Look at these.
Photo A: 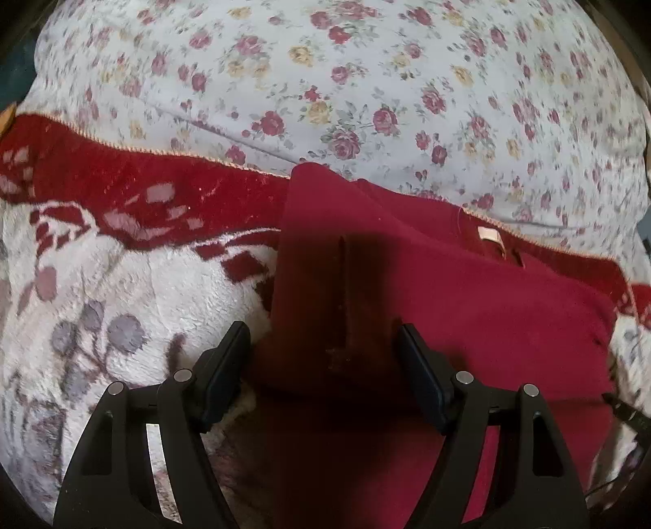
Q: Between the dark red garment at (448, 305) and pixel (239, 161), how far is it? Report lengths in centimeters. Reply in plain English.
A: Pixel (239, 161) and the dark red garment at (448, 305) are 23.4 cm apart.
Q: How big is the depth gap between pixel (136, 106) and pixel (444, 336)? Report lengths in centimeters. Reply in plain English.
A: The range offset of pixel (136, 106) beyond pixel (444, 336) is 6.5 cm.
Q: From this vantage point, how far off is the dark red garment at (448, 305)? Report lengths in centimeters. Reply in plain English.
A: The camera sees the dark red garment at (448, 305) at a depth of 12.4 cm.
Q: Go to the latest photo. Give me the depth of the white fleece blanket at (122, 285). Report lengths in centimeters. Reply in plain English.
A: The image puts the white fleece blanket at (122, 285) at a depth of 12.2 cm.
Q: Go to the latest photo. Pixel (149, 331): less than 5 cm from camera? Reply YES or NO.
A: NO
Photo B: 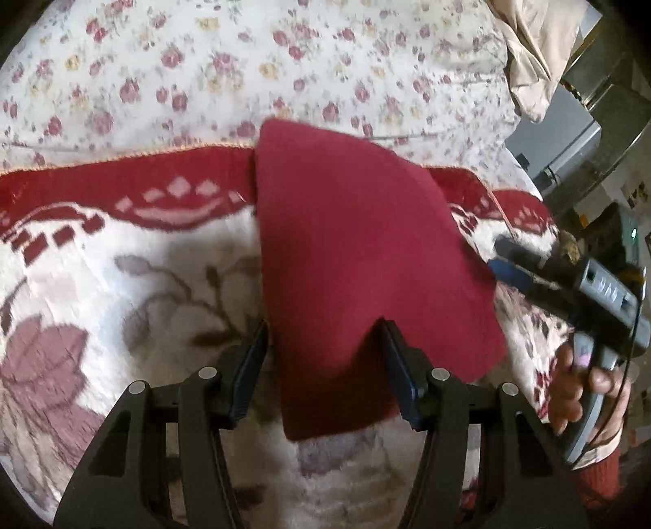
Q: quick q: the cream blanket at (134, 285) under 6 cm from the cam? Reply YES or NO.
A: NO
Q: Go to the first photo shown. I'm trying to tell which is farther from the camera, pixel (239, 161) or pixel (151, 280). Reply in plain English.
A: Of pixel (239, 161) and pixel (151, 280), the one with the larger depth is pixel (239, 161).
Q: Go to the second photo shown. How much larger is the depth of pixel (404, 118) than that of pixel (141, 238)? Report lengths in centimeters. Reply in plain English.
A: Compared with pixel (141, 238), pixel (404, 118) is farther from the lens by 19.6 cm.
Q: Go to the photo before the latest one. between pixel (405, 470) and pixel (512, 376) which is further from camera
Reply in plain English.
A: Of pixel (405, 470) and pixel (512, 376), the one sitting further away is pixel (512, 376).
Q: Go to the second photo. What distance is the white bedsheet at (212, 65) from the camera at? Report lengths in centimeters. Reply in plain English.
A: The camera's distance to the white bedsheet at (212, 65) comes out to 19.1 cm.
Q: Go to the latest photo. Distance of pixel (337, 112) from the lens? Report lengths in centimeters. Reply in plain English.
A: From where the picture was taken, pixel (337, 112) is about 29.6 cm away.
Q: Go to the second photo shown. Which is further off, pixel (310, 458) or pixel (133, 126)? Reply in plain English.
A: Of pixel (310, 458) and pixel (133, 126), the more remote from the camera is pixel (133, 126).
